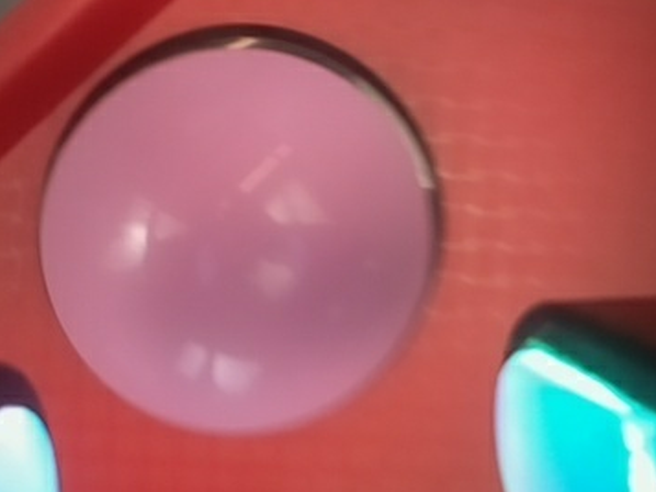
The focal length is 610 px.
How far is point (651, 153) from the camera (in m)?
0.140
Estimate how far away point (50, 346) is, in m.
0.138
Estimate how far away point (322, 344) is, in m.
0.106
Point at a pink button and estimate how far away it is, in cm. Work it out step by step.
Location: (236, 232)
Opposite edges: (41, 230), (438, 230)
Size in the image = 438 - 41 = 397 px
True size ≈ 6.9 cm
Depth = focal length · true size / size in the image = 610 · 6.9 / 397 = 10.6 cm
